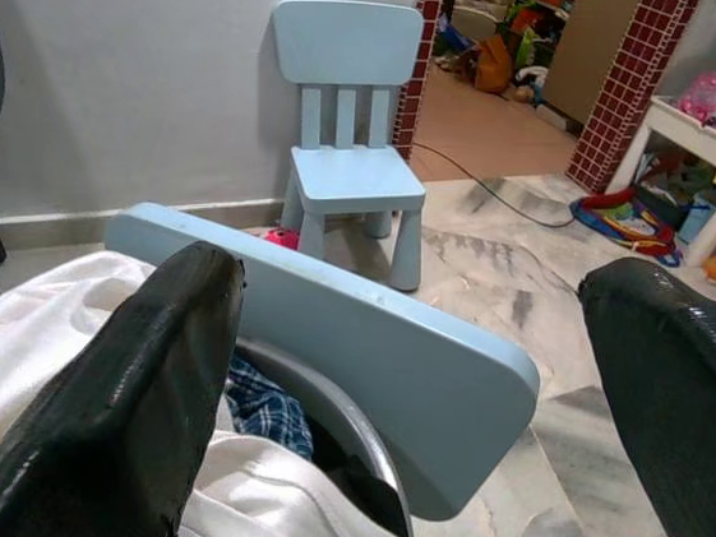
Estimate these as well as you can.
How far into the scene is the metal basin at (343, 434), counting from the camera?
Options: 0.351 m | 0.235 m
0.351 m
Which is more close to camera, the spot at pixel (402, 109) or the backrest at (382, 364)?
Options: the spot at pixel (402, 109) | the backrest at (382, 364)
the backrest at (382, 364)
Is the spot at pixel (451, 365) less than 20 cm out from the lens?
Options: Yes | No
No
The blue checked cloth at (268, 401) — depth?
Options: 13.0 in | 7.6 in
13.0 in
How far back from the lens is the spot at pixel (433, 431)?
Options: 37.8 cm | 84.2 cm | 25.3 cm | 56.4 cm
37.8 cm
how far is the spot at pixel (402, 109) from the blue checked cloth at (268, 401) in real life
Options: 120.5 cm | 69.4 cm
120.5 cm
